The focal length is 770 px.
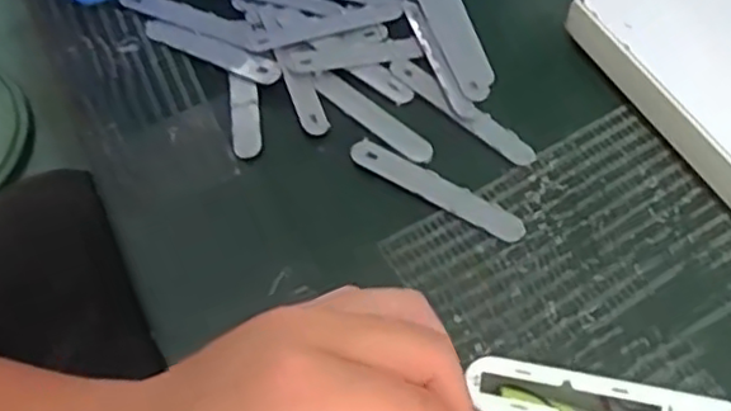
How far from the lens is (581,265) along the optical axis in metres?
0.378

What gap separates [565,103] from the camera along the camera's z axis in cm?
43.0

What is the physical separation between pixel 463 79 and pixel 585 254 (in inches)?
4.52

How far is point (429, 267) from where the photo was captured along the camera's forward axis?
37.6cm

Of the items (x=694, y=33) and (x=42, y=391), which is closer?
(x=42, y=391)

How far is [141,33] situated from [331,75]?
0.121 m

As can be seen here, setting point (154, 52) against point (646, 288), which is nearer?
point (646, 288)

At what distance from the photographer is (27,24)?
1476 mm

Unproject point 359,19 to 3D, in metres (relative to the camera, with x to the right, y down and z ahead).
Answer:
(-0.003, -0.110, 0.449)

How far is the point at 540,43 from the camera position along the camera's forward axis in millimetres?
457

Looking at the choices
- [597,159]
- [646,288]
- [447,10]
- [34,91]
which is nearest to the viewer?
[646,288]

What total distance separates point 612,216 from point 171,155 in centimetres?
22.9

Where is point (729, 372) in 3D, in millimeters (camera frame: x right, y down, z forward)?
(159, 73, 350)

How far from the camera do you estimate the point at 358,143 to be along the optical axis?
0.406 meters

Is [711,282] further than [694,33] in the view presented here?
No

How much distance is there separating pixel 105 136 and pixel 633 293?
28.2 cm

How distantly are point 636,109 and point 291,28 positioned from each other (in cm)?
19.8

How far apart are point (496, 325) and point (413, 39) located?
177 millimetres

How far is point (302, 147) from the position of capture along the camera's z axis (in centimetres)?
41.0

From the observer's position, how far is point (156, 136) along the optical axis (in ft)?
1.352

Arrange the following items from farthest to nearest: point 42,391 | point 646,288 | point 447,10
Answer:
point 447,10 → point 646,288 → point 42,391

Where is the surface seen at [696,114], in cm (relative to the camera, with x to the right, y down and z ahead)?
(16.3, -4.5, 38.6)

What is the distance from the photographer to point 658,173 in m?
0.405
